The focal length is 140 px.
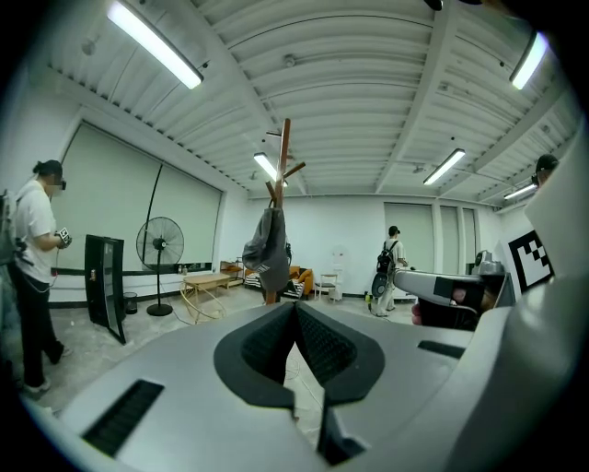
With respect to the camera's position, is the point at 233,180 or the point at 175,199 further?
the point at 233,180

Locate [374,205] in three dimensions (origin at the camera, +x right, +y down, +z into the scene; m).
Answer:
(2.505, -0.951, 4.155)

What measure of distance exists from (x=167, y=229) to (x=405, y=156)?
202.36 inches

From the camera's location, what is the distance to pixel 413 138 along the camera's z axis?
1.918m

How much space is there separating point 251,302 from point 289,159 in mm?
3535

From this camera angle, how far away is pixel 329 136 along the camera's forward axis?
2348 millimetres

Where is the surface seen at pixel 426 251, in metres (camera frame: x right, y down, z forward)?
(4.239, 0.554, 3.580)

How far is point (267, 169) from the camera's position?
2779 mm

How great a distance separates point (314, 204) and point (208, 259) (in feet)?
13.132

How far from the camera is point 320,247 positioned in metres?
4.421

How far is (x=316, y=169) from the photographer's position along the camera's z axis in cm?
356.5

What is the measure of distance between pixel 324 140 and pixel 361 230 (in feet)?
9.362

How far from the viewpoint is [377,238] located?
13.106 feet

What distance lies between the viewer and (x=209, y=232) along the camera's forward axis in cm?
403.9

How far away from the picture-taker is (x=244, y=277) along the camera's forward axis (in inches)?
184.25

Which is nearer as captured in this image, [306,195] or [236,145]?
[236,145]

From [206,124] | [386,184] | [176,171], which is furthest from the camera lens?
[386,184]
